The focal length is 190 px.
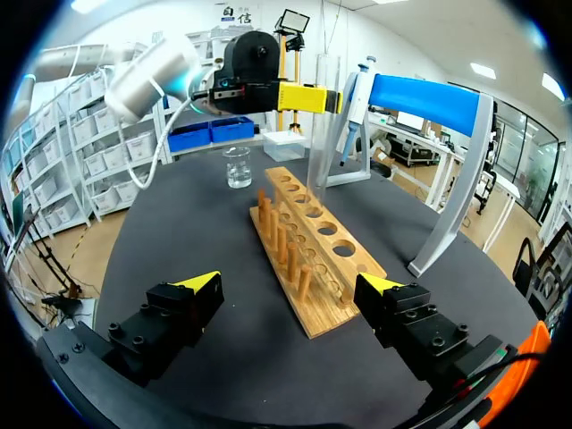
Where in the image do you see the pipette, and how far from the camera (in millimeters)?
[357,103], 282 millimeters

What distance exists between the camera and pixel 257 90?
0.520ft

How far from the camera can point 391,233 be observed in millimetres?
301

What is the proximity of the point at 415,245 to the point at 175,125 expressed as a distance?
96.07 inches

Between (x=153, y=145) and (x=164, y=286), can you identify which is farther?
(x=153, y=145)

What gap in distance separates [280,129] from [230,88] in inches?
67.66

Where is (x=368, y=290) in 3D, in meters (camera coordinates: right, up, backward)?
(0.043, -0.044, -0.090)

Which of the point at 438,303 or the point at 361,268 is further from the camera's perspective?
the point at 438,303

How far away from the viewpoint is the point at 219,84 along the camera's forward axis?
0.167 m

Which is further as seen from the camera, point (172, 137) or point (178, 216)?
point (172, 137)

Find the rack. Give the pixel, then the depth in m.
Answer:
[313,234], 0.182 m

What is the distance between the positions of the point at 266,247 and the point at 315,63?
8.664 feet

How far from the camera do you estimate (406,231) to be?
0.995 feet

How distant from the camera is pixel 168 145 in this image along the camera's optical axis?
1443mm

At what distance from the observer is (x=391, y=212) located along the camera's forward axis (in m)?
0.355

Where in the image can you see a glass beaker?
(237, 166)

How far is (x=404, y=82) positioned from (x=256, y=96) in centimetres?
24.6

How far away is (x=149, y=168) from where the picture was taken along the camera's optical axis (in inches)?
66.34

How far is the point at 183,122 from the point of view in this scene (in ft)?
6.007

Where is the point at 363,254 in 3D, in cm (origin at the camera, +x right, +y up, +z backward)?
(6.6, -4.1, -15.7)
